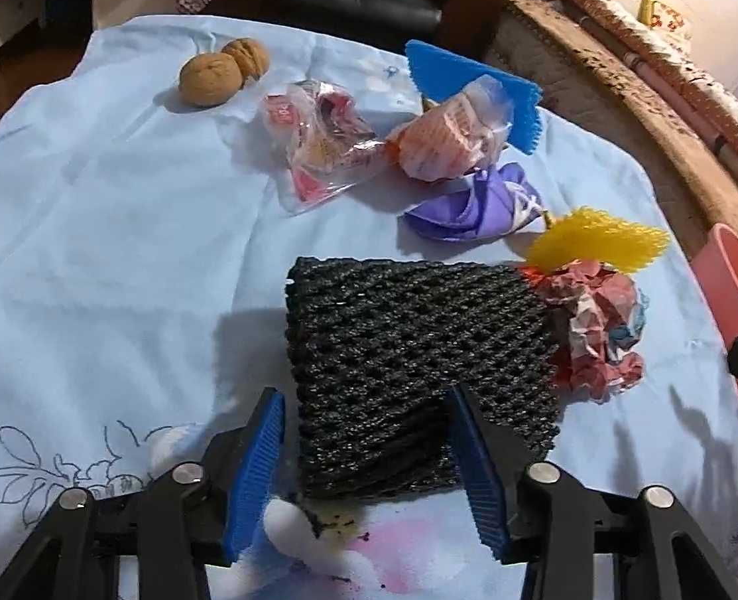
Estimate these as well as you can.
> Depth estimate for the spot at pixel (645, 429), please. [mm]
Approximately 179 millimetres.
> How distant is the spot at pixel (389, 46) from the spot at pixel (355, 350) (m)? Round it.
Approximately 1.25 metres.
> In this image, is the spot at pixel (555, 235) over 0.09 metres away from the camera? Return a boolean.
True
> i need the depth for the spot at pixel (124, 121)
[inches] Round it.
Approximately 7 inches.
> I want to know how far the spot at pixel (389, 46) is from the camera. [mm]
Approximately 1087 millimetres.
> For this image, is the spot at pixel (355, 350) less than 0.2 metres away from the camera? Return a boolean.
True
